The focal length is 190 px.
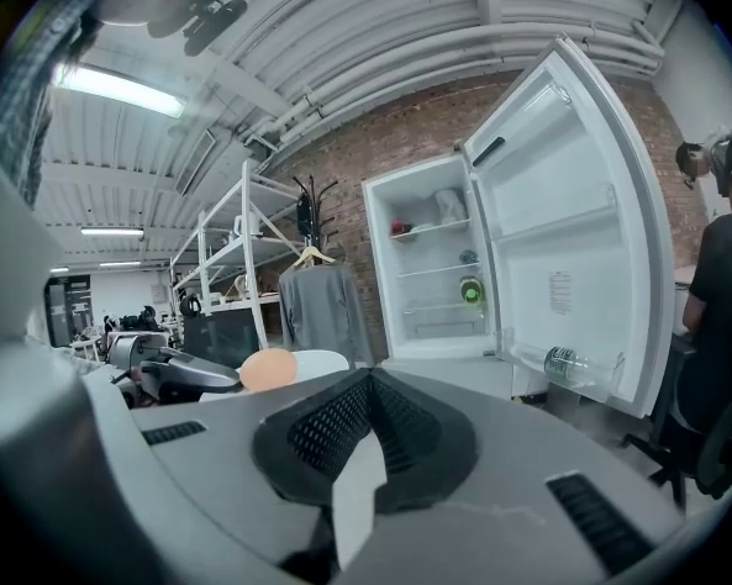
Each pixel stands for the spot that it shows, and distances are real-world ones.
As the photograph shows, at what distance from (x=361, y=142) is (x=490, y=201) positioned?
1364 millimetres

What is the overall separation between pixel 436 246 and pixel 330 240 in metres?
0.639

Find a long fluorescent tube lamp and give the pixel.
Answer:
(128, 91)

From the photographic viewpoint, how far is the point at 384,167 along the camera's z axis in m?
1.249

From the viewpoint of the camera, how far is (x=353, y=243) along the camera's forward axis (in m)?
1.456

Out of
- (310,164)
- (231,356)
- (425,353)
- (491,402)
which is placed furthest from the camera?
(310,164)

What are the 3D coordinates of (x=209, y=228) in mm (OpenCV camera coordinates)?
(-1602, -627, 1526)

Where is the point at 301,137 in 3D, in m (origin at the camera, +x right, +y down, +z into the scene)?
(-0.660, -1.548, 1.489)

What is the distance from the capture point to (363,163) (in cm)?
132.2

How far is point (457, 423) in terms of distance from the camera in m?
0.055

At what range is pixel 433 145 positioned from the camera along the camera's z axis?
1.052m

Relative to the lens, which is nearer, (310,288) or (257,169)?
(310,288)

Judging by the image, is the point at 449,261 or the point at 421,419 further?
the point at 449,261

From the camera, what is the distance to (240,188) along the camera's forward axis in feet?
3.528

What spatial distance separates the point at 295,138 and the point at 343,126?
47.0 cm

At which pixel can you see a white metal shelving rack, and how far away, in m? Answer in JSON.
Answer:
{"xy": [222, 237], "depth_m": 1.778}

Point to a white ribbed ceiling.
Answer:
[383, 21]

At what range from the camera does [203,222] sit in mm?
1459

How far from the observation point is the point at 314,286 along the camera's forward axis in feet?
3.374

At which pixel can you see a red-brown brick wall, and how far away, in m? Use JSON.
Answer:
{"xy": [345, 156], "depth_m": 1.392}

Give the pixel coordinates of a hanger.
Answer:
(310, 253)

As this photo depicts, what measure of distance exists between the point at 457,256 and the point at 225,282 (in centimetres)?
289.6
